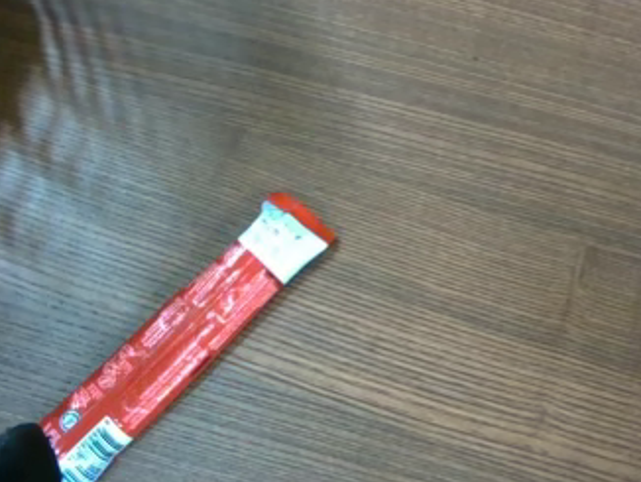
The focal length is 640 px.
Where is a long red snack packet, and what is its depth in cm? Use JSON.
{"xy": [116, 402], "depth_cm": 24.5}
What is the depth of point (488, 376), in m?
0.269
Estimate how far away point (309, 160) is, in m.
0.290
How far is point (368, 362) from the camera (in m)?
0.267
